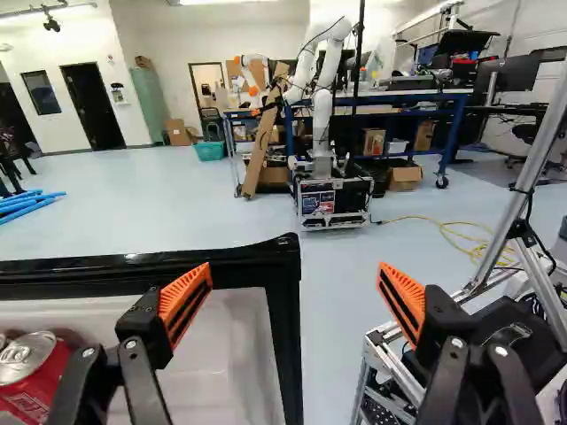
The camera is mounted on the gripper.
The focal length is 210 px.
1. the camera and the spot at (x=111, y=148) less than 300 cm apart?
No
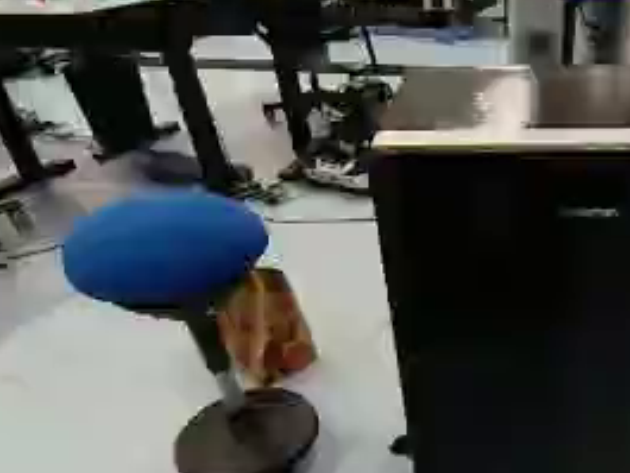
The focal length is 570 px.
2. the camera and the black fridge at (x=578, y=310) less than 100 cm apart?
Yes
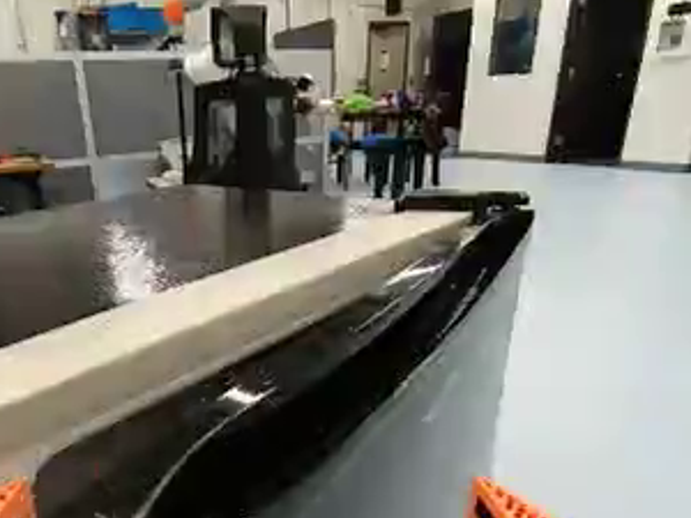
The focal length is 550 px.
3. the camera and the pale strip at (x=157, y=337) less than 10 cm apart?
No
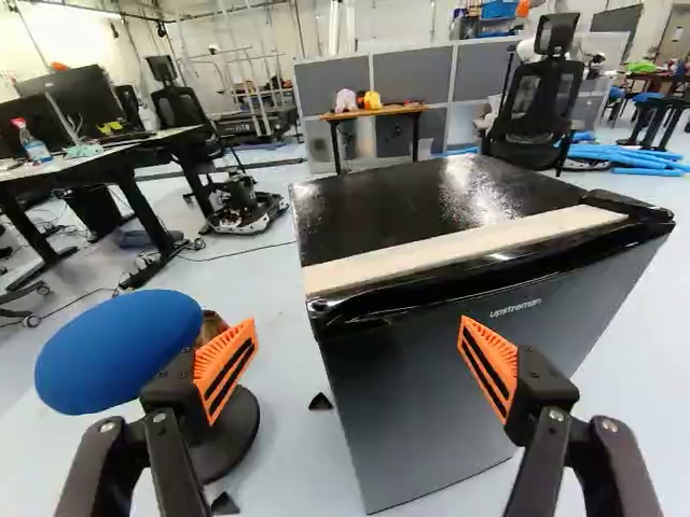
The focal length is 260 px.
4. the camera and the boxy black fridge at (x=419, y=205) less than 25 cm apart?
No
